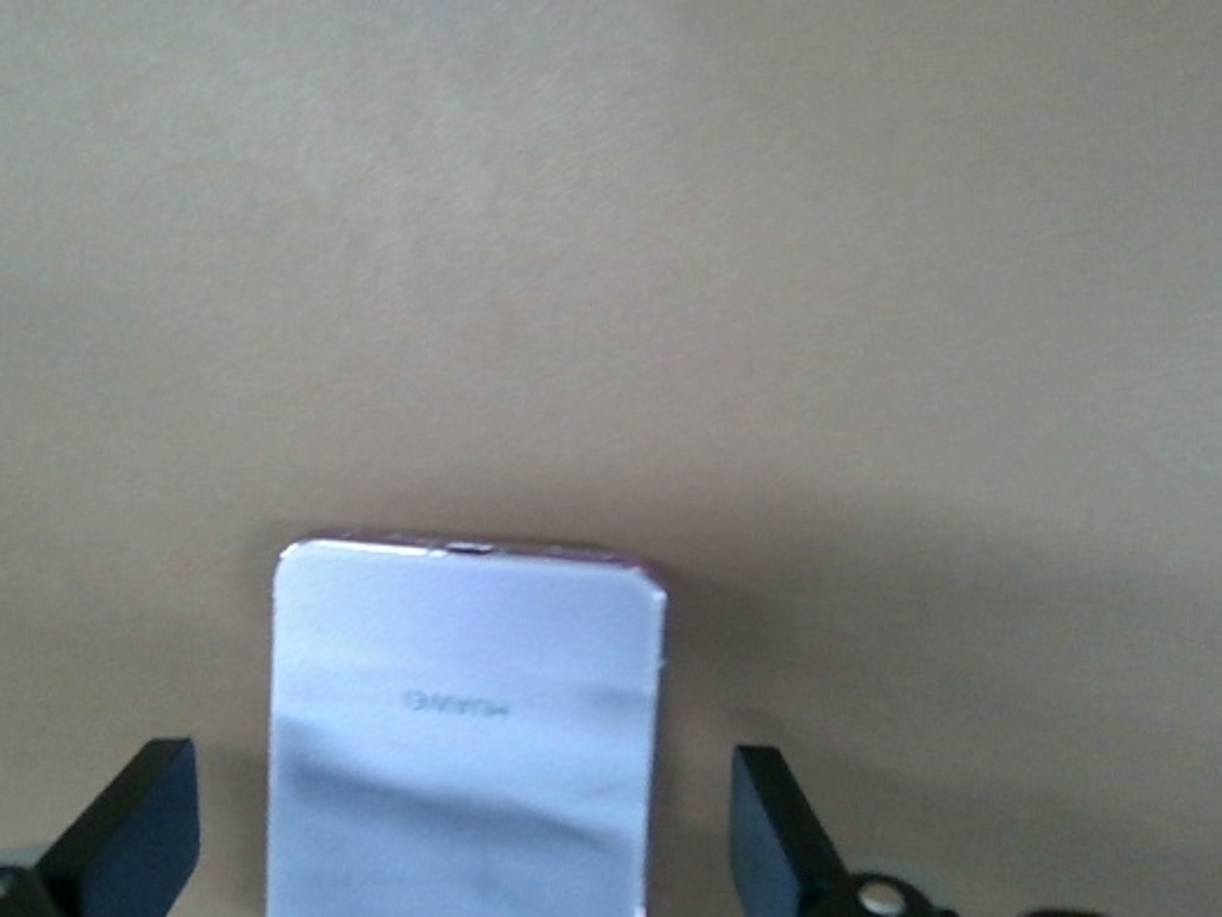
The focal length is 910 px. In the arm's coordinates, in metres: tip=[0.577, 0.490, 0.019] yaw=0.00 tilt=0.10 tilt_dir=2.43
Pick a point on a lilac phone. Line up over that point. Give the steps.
Lilac phone: at (466, 751)
Spot straight below the gripper: (477, 751)
Error right in the picture: about -0.002 m
Error up in the picture: about 0.001 m
Picture right, in the arm's axes = (cos(yaw), sin(yaw)) = (cos(0.00), sin(0.00)) = (1.000, 0.000)
Picture up, in the arm's axes = (-sin(yaw), cos(yaw)) = (0.000, 1.000)
Move = error right * picture right + error up * picture up = -0.002 * (1.000, 0.000) + 0.001 * (0.000, 1.000) = (-0.002, 0.001) m
Goal = tip + move = (0.577, 0.490) + (-0.002, 0.001) = (0.575, 0.491) m
Length of the move = sqrt((-0.002)^2 + 0.001^2) = 0.002 m
Lined up already (within 0.02 m)? 0.002 < 0.02, so yes
